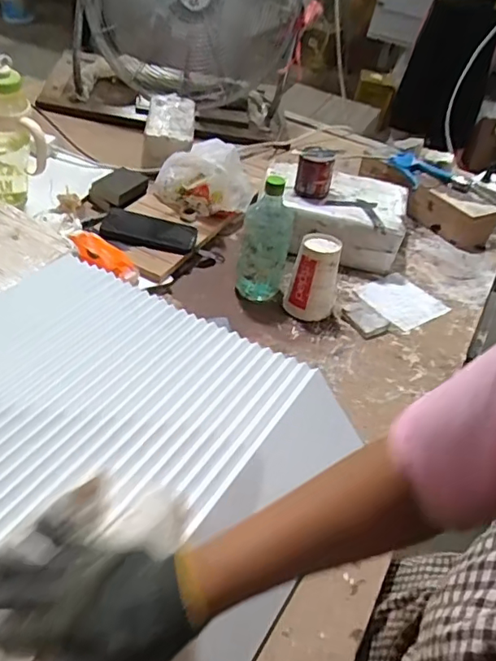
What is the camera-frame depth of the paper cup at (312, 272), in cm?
89.3
